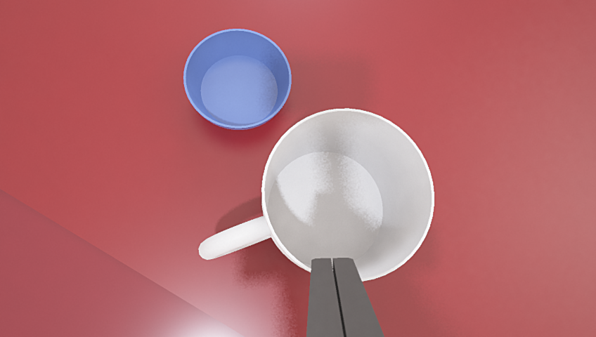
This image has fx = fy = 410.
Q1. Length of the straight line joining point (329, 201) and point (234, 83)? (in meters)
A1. 0.101 metres

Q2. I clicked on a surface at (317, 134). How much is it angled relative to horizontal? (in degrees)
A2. 87°

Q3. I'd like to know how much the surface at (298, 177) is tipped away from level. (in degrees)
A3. 0°

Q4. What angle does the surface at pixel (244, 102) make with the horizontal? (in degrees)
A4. 0°

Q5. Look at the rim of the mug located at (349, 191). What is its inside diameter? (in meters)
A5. 0.082 metres

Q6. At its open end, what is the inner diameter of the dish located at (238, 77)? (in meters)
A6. 0.063 metres

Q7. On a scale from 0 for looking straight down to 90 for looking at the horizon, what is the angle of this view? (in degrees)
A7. 14°

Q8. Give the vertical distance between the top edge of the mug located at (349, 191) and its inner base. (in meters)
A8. 0.068 metres

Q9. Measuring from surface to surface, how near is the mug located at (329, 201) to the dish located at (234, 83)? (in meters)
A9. 0.023 metres

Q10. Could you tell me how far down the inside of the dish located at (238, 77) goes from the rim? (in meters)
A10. 0.021 metres

